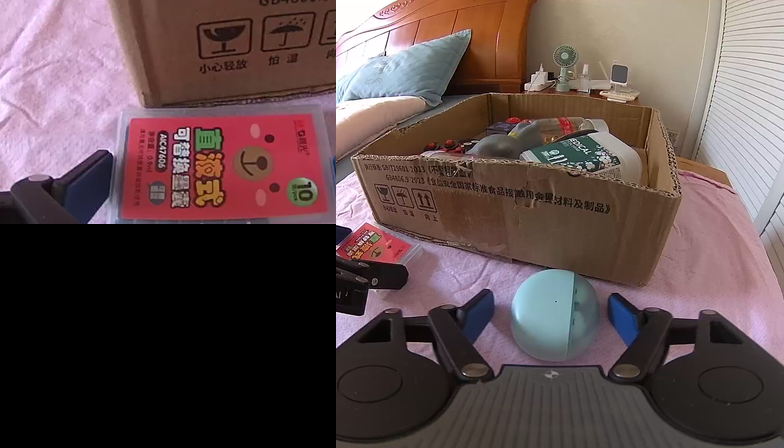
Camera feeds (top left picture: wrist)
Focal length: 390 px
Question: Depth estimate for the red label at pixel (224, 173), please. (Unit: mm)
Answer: Approximately 138 millimetres.

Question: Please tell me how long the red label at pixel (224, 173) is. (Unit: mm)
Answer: Approximately 74 millimetres.

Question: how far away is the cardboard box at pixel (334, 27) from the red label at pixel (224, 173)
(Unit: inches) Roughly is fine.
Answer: Approximately 3 inches.

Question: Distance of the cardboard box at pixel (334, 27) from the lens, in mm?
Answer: Approximately 147 millimetres.

